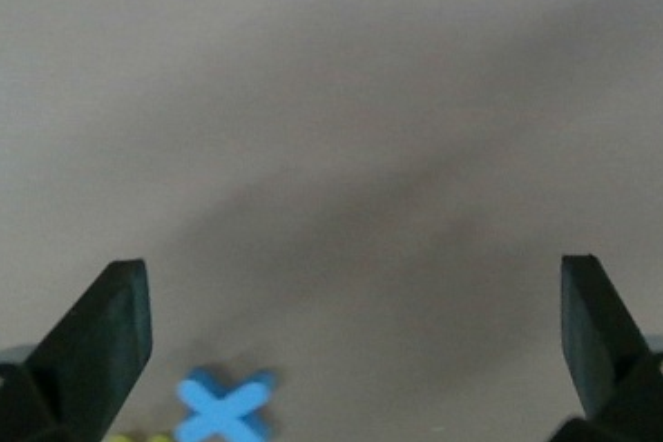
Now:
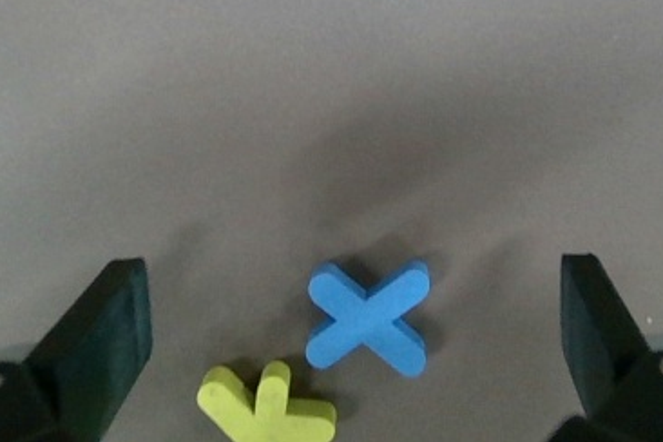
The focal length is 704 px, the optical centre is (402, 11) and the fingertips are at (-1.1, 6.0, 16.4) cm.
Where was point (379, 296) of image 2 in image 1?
[231, 398]
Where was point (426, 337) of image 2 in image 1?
[270, 428]
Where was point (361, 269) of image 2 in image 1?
[224, 373]
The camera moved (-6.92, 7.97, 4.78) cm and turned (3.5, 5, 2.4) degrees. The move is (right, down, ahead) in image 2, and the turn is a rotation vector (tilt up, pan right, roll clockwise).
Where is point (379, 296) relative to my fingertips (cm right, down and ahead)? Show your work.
Same point in image 1: (231, 398)
Lens distortion: small
Corrected for the turn = (231, 398) rotated by (-3.5, -5, -2.4) degrees = (175, 476)
Shift in x = 175 - 379 = -204 px
Pixels from centre = 175 - 402 = -227 px
Depth = (focal length · move right - pixels from centre · move ahead) / shift = (704 · (-6.92) - (-227) · 4.78) / (-204) = (-4871.68 - (-1085.06)) / (-204) = -3786.62 / (-204) = 18.6 cm
Right of the camera = (x - centre x) · depth / focal length = (379 - 402) · 18.6 / 704 = -0.6 cm
Down from the camera = (y - centre y) · depth / focal length = (296 - 11) · 18.6 / 704 = 7.5 cm
Offset = (right, down, depth) - fingertips = (-0.6, 7.5, 18.6) - (-1.1, 6.0, 16.4) = (0.5, 1.5, 2.2) cm
If I closed now, would that point be between the fingertips? no
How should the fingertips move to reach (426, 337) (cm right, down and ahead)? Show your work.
Same point in image 1: (270, 428)
Lens distortion: small
Corrected for the turn = (270, 428) rotated by (-3.5, -5, -2.4) degrees = (218, 504)
Shift in x = 218 - 426 = -208 px
Pixels from centre = 218 - 402 = -184 px
Depth = (focal length · move right - pixels from centre · move ahead) / shift = (704 · (-6.92) - (-184) · 4.78) / (-208) = (-4871.68 - (-879.52)) / (-208) = -3992.16 / (-208) = 19.2 cm
Right of the camera = (x - centre x) · depth / focal length = (426 - 402) · 19.2 / 704 = 0.7 cm
Down from the camera = (y - centre y) · depth / focal length = (337 - 11) · 19.2 / 704 = 8.9 cm
Offset = (right, down, depth) - fingertips = (0.7, 8.9, 19.2) - (-1.1, 6.0, 16.4) = (1.8, 2.9, 2.8) cm
If I closed now, would that point be between the fingertips? no
